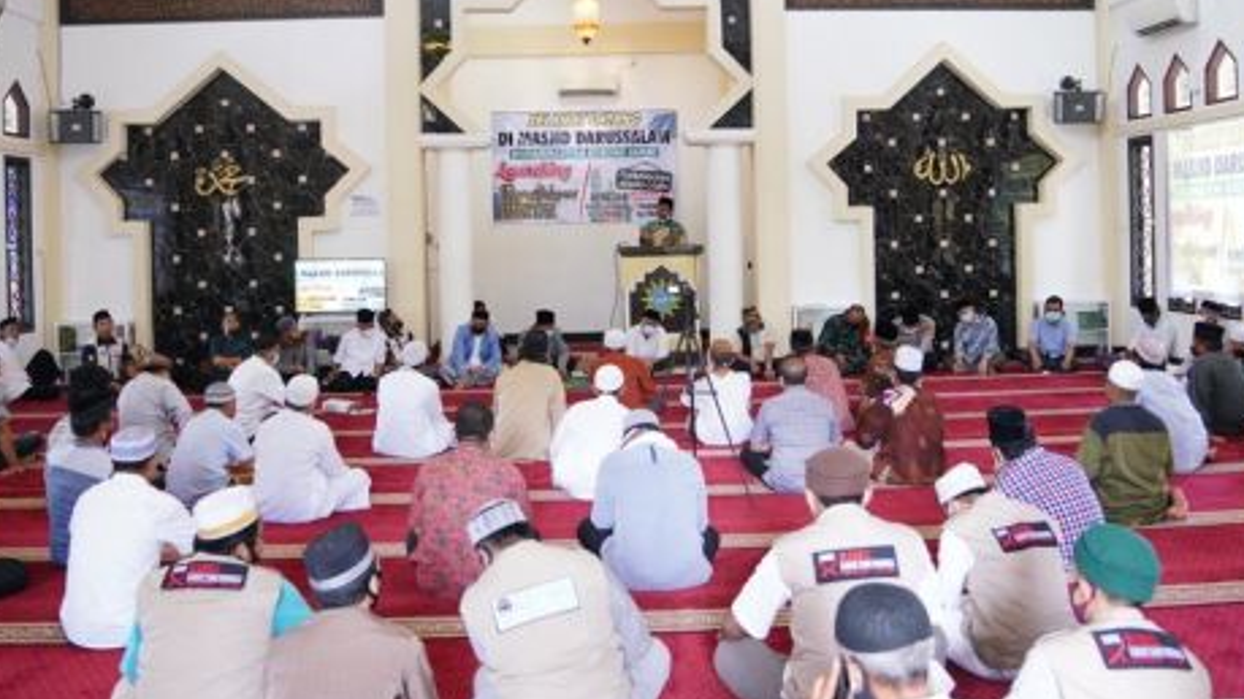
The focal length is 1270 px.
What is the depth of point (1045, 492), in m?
3.109
